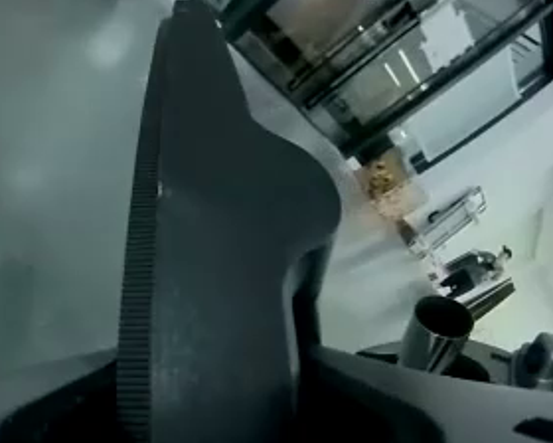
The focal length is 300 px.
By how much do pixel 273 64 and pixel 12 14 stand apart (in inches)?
74.00

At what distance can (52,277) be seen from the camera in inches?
13.07

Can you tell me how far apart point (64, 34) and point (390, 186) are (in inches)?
109.35

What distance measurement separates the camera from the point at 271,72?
83.82 inches

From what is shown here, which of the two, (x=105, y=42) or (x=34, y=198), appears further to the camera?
(x=105, y=42)

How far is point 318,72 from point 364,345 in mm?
1960

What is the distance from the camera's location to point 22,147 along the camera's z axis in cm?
36.7

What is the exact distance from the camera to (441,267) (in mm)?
4719

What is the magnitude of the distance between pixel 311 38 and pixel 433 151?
2088 millimetres

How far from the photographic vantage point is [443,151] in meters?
3.31

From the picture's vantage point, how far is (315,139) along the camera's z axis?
7.634ft

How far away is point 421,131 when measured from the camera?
3.01 m

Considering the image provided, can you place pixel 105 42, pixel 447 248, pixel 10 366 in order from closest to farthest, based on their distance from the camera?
pixel 10 366 → pixel 105 42 → pixel 447 248

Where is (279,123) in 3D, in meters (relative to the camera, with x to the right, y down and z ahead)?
(0.029, -0.580, 1.733)

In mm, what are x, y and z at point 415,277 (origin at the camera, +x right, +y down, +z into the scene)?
(1417, 573, 2999)

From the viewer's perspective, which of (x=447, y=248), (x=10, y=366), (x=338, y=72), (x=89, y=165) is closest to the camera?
(x=10, y=366)

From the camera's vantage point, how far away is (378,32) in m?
2.03

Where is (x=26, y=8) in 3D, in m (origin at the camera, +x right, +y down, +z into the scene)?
(-0.621, -0.554, 0.486)

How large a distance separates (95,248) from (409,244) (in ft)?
12.58

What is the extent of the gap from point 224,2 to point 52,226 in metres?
1.97

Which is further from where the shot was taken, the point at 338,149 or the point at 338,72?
the point at 338,149

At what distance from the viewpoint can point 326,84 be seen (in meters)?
2.32

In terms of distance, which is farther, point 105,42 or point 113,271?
point 105,42
